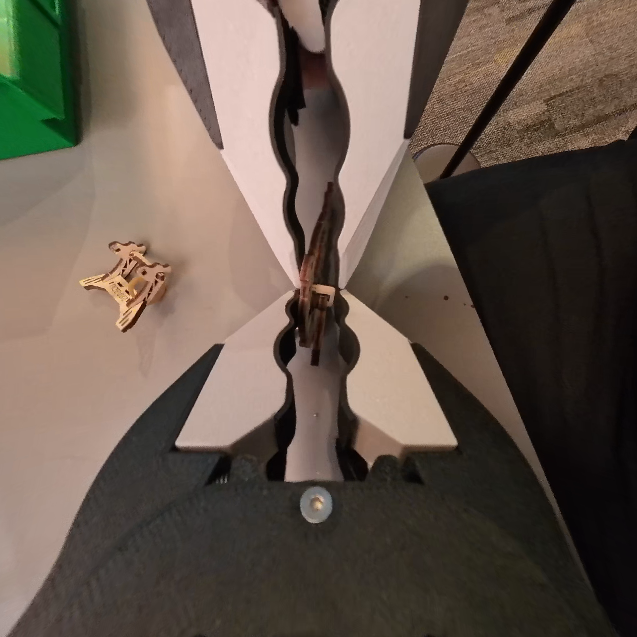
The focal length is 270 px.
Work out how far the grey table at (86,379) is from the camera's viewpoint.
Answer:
~176 millimeters
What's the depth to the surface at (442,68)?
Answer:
~875 millimeters
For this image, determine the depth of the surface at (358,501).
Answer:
~49 millimeters
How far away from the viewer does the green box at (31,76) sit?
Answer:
~143 millimeters
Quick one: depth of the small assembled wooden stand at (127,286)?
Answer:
~167 millimeters
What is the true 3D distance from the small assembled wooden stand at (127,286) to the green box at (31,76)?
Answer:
~117 millimeters
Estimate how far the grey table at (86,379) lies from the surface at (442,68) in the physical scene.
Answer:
~1240 millimeters
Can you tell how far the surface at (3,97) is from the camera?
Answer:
~143 millimeters
